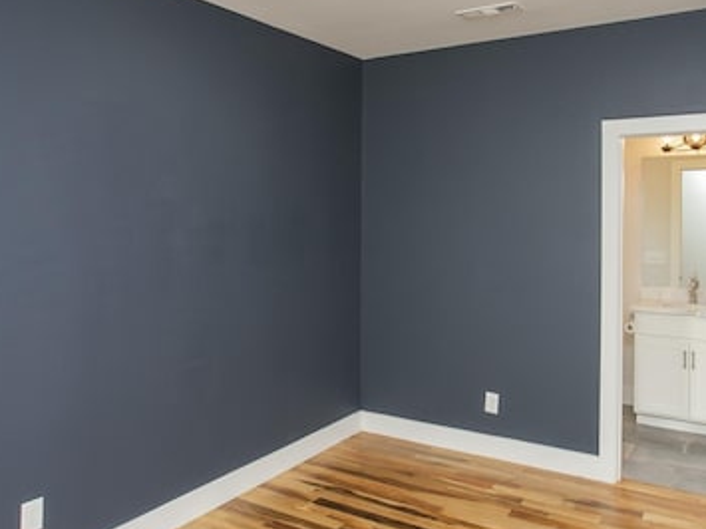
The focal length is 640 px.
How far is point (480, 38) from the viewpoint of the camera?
395cm

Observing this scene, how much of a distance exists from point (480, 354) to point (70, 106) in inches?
110

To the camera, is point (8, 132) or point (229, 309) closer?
point (8, 132)

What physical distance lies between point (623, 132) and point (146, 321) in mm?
2782

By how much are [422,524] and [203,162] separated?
2.16m

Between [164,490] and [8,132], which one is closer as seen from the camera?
[8,132]

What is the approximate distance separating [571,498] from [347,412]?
1637 millimetres

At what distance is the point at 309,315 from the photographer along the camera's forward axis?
4199 mm

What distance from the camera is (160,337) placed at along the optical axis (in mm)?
3244

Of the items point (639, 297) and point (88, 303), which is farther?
point (639, 297)

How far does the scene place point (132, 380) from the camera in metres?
3.13

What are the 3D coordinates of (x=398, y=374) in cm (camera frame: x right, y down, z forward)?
(33, 76, 457)

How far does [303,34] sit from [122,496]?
107 inches

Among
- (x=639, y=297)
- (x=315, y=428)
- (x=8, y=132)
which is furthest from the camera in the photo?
(x=639, y=297)

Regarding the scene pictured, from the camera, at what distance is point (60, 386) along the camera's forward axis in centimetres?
284

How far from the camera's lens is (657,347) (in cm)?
470

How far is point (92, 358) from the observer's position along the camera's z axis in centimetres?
295

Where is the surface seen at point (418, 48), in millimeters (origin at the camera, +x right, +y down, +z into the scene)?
(451, -1472, 4226)

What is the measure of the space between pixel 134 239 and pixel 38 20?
1017 millimetres

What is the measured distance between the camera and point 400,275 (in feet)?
14.8

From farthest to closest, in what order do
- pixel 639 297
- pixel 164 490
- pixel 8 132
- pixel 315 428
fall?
pixel 639 297, pixel 315 428, pixel 164 490, pixel 8 132

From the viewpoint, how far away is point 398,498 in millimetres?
3628

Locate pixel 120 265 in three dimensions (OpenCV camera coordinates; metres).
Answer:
(-1.06, -0.01, 3.04)
